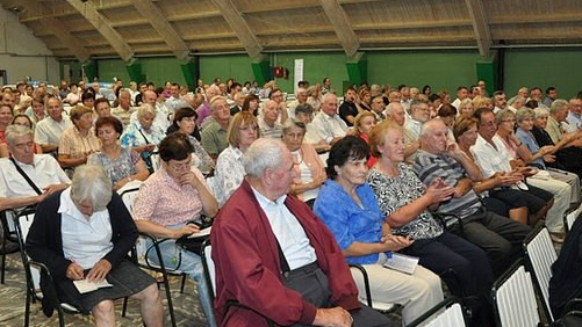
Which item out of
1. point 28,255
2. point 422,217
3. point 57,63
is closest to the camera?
point 28,255

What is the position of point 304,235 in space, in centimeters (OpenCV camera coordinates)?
(7, 34, 265)

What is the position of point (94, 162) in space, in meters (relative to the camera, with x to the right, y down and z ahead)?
(-1.60, 0.00, 4.59)

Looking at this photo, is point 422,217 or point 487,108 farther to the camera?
point 487,108

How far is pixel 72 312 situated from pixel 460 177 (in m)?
2.87

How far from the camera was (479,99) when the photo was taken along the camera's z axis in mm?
8820

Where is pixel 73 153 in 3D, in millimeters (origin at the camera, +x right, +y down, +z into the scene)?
(-2181, -99, 5663)

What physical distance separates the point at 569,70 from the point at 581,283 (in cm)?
1229

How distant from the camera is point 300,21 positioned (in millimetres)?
16667

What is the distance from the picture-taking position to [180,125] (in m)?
5.43

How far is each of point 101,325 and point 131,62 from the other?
21663mm

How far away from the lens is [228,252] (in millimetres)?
2315

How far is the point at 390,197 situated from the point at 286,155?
3.46 ft

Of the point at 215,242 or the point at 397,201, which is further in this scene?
the point at 397,201

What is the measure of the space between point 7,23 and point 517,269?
2712 centimetres

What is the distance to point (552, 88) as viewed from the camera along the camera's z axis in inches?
511

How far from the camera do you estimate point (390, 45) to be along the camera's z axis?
16015mm

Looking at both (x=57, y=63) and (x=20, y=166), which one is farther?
(x=57, y=63)

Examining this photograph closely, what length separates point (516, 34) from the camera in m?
13.6

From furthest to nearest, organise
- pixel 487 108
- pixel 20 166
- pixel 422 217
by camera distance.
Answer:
1. pixel 487 108
2. pixel 20 166
3. pixel 422 217

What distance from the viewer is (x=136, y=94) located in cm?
1260

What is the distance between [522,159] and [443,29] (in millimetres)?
9281

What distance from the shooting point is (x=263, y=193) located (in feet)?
8.42
